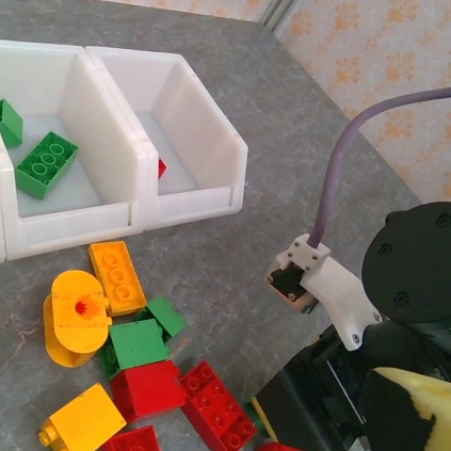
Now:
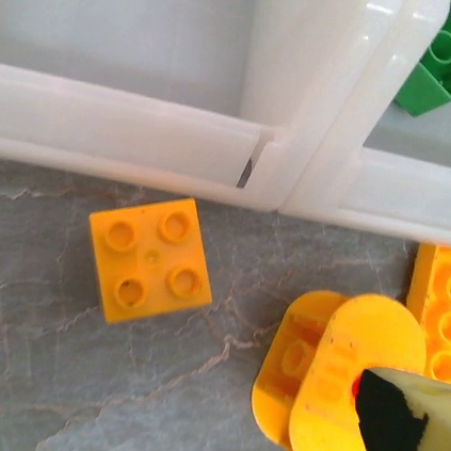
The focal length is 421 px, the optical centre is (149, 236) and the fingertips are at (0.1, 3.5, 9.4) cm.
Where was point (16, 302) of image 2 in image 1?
out of view
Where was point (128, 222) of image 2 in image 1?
out of view
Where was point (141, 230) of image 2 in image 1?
out of view
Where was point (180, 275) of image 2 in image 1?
out of view
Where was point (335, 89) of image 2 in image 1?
out of view
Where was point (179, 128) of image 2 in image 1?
out of view
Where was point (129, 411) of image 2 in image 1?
out of view
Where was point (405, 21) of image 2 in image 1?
[1, 173]
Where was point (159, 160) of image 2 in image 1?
out of view
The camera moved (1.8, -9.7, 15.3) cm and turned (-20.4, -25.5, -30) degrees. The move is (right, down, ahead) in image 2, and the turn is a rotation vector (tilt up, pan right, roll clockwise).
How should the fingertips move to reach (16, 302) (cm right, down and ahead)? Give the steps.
Match in image 1: out of view, so can't triangulate
Estimated depth ~ 15.1 cm
Right of the camera = (x - centre x) * depth / focal length = (16 - 149) * 15.1 / 421 = -4.8 cm
Down from the camera = (y - centre y) * depth / focal length = (302 - 236) * 15.1 / 421 = 2.4 cm
From the fingertips = (right, down, depth) - fingertips = (-4.8, 2.4, 15.1) - (0.1, 3.5, 9.4) = (-4.9, -1.1, 5.7) cm
Is that point where the fingertips would close? no
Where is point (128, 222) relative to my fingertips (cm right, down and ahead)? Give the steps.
Match in image 1: out of view, so can't triangulate
Estimated depth ~ 11.8 cm
Right of the camera = (x - centre x) * depth / focal length = (128 - 149) * 11.8 / 421 = -0.6 cm
Down from the camera = (y - centre y) * depth / focal length = (222 - 236) * 11.8 / 421 = -0.4 cm
From the fingertips = (right, down, depth) - fingertips = (-0.6, -0.4, 11.8) - (0.1, 3.5, 9.4) = (-0.7, -3.9, 2.4) cm
Is that point where the fingertips would close? no
